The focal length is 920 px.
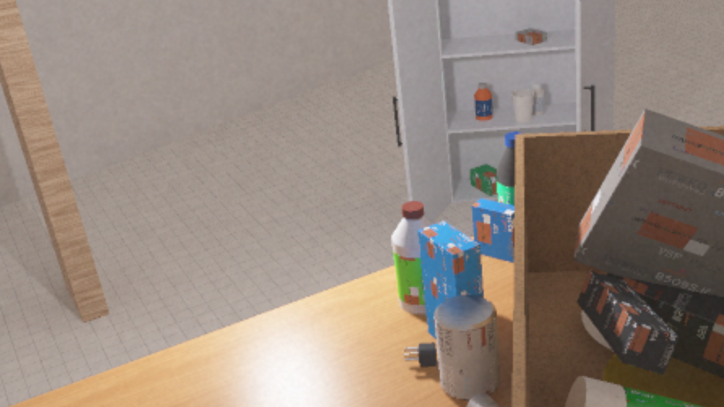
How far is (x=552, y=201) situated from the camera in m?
1.28

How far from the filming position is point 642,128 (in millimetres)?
898

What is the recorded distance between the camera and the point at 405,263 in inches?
49.09

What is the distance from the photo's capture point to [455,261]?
1102mm
